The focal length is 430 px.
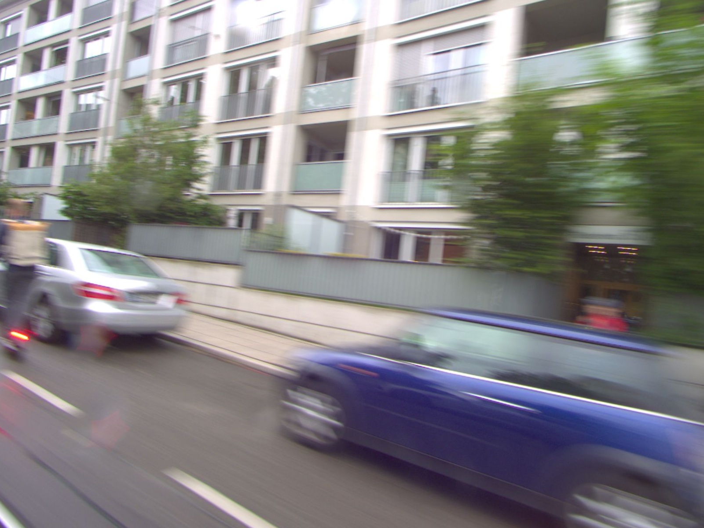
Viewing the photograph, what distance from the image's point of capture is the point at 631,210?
9814 mm

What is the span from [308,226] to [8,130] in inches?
1004

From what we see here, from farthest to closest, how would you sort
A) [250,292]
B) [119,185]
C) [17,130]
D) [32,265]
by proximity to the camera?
[17,130]
[119,185]
[250,292]
[32,265]

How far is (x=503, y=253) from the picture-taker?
23.2ft

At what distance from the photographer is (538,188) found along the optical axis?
7186mm

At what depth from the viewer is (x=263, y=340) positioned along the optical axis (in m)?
8.40

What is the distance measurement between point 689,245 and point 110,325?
8774 millimetres

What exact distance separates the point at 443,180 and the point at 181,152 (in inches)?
469

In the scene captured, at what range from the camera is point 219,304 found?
1057 cm

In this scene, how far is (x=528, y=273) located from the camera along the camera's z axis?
7.20 m

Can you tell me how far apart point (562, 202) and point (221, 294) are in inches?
307

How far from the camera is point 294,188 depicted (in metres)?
15.7

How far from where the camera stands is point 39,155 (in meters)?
25.4

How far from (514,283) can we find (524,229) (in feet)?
4.04

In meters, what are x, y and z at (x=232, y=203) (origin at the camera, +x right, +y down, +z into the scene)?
(-4.58, -2.24, 16.81)

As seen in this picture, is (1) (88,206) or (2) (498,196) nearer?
(2) (498,196)

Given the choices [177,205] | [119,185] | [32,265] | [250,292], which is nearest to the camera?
[32,265]

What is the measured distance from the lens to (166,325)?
671cm

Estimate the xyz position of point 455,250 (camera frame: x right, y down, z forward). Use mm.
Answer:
(4200, -514, 17605)

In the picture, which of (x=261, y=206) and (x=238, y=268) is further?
(x=261, y=206)

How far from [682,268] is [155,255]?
11.9 meters

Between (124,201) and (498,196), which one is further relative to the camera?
(124,201)

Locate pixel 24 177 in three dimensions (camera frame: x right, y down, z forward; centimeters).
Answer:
(-1909, -487, 2554)
